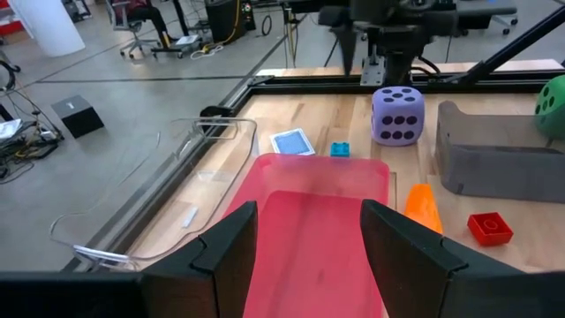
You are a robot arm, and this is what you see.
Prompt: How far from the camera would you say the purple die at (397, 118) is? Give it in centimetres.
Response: 46.0

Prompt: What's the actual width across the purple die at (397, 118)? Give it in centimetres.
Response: 8.0

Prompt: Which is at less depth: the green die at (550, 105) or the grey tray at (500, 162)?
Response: grey tray

